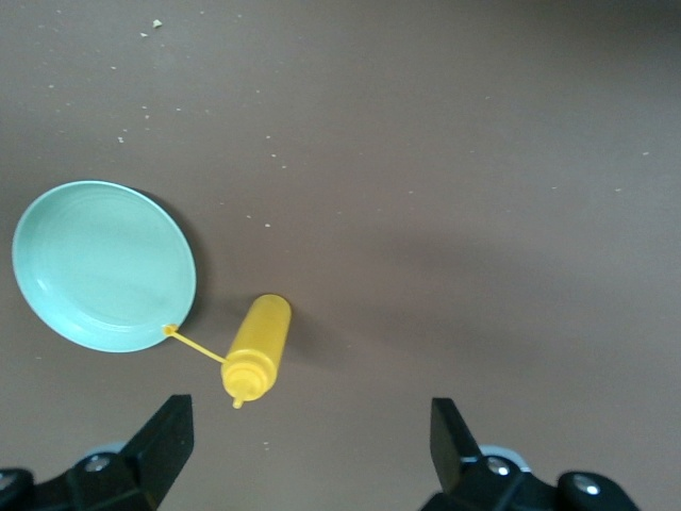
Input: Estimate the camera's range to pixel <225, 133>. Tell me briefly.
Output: 43.7 cm, roughly.
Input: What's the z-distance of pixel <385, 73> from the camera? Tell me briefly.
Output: Depth: 42.2 cm.
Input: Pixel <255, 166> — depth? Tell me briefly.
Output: Somewhere near 44.6 cm.
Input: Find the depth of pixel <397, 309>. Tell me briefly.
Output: Roughly 49.1 cm.
